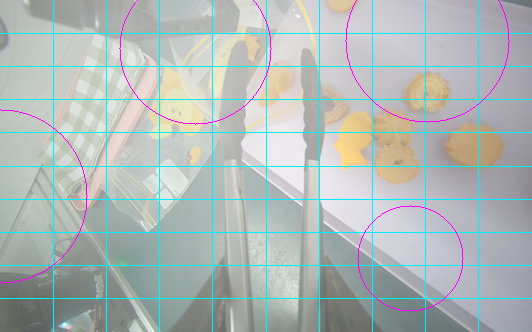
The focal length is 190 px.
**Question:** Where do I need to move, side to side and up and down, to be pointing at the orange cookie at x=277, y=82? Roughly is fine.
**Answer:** Move 0 cm to the right and 6 cm up to align with the orange cookie at x=277, y=82.

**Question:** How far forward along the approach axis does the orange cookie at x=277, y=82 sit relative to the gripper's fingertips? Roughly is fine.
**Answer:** The orange cookie at x=277, y=82 is 21 cm ahead.

